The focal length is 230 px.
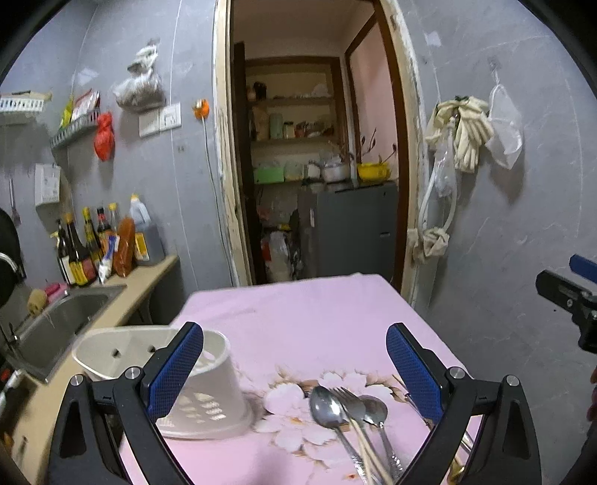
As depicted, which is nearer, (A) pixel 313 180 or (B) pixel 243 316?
(B) pixel 243 316

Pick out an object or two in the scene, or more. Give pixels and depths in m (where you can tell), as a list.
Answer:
- large spoon (326, 407): 0.220 m
- smaller spoon (375, 410): 0.219 m
- fork (349, 403): 0.233 m
- pink tablecloth (298, 310): 0.432 m
- steel sink (63, 321)
- white utensil holder (209, 396): 0.171 m

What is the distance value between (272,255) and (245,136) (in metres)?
0.917

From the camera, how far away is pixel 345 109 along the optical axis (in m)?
1.653

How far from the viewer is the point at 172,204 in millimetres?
713

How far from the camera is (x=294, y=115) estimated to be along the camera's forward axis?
1799 millimetres

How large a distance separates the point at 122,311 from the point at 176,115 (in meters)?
0.636

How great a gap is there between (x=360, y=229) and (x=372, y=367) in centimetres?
100.0

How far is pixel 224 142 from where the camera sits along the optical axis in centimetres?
66.8

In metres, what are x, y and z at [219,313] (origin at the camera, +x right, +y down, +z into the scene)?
(-0.146, 0.104, 0.419)

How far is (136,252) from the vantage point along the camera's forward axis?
0.662m

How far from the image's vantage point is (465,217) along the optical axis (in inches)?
26.34

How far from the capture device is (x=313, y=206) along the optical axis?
1.192 metres

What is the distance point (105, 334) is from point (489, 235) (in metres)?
0.950

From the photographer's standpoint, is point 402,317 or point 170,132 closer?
point 402,317

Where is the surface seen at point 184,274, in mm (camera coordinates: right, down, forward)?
(-427, 53, 811)

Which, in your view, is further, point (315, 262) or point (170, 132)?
point (315, 262)

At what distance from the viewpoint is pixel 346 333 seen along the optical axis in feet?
1.202
